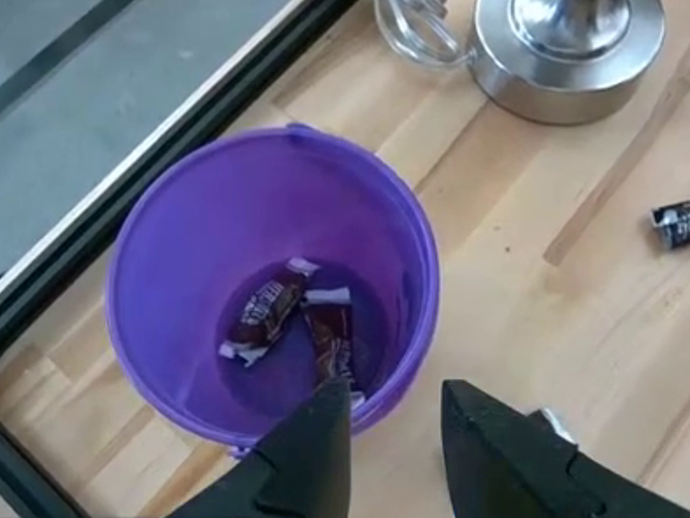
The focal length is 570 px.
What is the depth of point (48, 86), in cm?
150.5
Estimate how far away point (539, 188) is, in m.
0.38
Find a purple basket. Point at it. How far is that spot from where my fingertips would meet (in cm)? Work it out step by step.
Where the fingertips would meet: at (398, 403), depth ~ 11.0 cm
Purple basket: at (280, 194), depth ~ 31.2 cm
Forward = object depth - fingertip depth = 31.2 - 11.0 = 20.2 cm
Right of the fingertips ~ -4.6 cm
Down from the fingertips ~ -7.9 cm
Total distance = sqrt(forward**2 + right**2 + down**2) = sqrt(20.2**2 + (-4.6)**2 + (-7.9)**2) = 22.2 cm
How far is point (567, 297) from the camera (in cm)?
35.5
